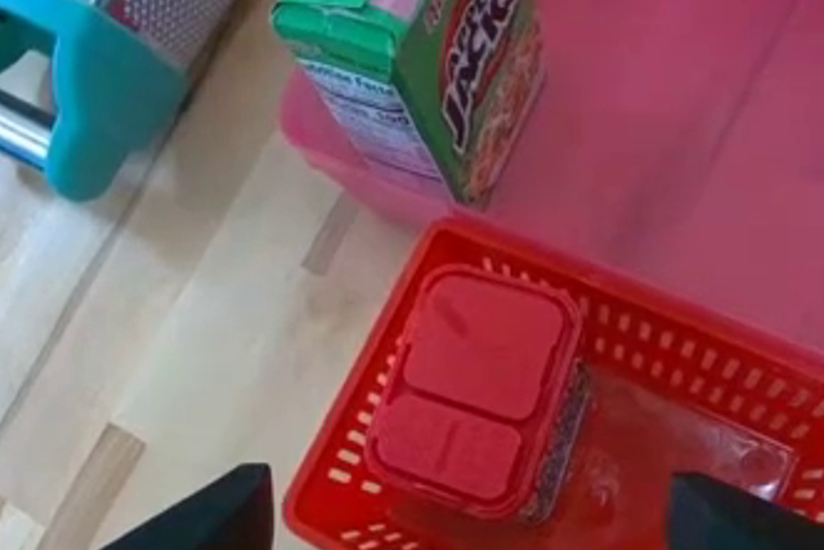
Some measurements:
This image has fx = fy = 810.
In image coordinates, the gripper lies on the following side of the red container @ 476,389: left.
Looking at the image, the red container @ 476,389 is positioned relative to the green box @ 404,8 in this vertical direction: down.
